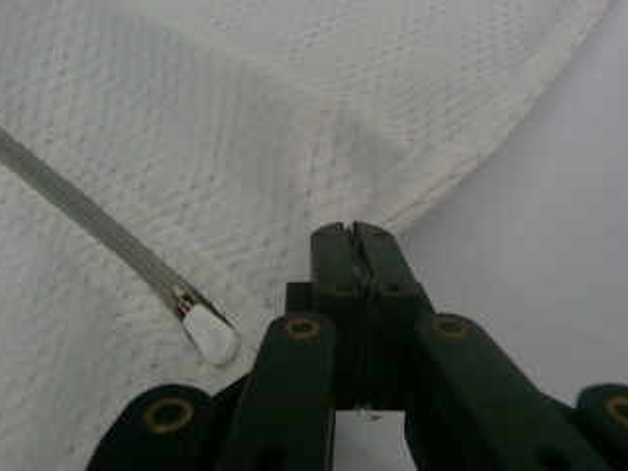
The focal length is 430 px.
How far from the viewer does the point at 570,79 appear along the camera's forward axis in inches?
7.89

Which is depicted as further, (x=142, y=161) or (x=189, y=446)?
(x=142, y=161)

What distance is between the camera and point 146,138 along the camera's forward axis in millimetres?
182

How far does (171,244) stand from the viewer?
6.31 inches

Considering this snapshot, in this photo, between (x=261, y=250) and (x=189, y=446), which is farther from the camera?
(x=261, y=250)

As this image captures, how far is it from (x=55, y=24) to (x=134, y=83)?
0.152ft

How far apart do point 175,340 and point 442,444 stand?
3.59 inches

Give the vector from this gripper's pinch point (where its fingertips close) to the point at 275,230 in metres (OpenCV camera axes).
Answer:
(-0.022, -0.010, 0.048)

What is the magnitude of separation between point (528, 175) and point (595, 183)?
28 millimetres

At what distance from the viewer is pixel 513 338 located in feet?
0.495

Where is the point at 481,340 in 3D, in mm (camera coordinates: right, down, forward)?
(28, 17, 70)

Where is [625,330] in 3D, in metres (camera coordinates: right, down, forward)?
(0.113, 0.034, 0.154)

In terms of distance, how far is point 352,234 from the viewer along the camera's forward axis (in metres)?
0.113

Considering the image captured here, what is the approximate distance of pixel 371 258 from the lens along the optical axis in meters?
0.091

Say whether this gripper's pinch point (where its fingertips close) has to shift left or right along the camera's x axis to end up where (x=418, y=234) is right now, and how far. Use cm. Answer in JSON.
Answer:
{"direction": "right", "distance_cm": 3.3}

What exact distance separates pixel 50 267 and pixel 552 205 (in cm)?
20.1

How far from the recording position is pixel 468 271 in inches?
6.31

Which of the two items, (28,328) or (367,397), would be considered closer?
(367,397)

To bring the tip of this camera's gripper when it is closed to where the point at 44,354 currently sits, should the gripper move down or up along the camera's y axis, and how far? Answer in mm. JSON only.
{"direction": "down", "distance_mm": 33}

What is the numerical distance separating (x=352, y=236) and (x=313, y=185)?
0.178 ft

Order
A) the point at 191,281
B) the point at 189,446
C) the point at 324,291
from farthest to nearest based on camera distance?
1. the point at 191,281
2. the point at 324,291
3. the point at 189,446

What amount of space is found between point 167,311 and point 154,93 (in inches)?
4.02

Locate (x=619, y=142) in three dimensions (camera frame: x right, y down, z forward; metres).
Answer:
(0.134, -0.041, 0.187)

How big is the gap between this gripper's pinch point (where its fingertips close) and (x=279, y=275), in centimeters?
3.8

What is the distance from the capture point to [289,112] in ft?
0.562

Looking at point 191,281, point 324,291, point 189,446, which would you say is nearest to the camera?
point 189,446

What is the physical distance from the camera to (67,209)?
0.169m
